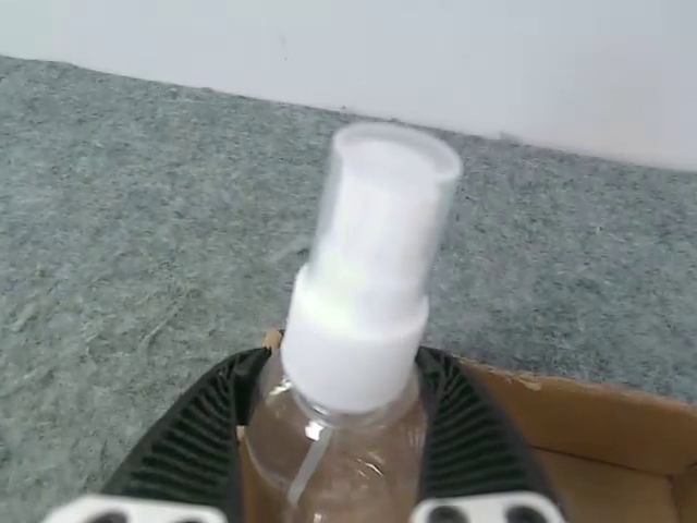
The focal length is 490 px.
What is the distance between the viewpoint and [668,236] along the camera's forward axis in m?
0.34

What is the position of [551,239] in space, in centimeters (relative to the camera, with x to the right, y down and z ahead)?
(14.3, -1.4, 34.4)

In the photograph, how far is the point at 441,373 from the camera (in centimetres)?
11.1

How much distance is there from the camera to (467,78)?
0.36 m

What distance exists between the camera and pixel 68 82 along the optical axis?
0.38m

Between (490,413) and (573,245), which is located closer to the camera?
(490,413)

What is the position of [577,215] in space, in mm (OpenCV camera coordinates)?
(165, -31, 351)

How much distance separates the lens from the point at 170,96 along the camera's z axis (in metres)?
0.37

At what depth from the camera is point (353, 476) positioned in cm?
10.9

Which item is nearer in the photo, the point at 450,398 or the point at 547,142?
the point at 450,398

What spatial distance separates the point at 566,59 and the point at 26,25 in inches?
15.85

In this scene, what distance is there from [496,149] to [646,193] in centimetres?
10.8

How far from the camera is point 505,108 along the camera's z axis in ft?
1.24

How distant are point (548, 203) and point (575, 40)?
0.11 meters

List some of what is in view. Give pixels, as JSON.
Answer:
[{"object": "clear bottle", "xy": [327, 458]}]

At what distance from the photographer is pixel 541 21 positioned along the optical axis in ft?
1.07
